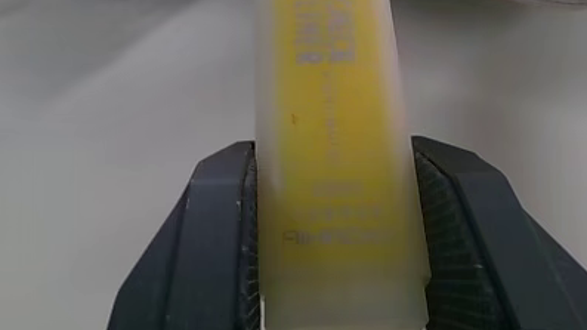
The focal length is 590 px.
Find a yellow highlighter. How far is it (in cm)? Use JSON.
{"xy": [340, 236], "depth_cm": 8.0}
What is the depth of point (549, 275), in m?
0.062
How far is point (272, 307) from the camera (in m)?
0.079
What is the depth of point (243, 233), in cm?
7.0
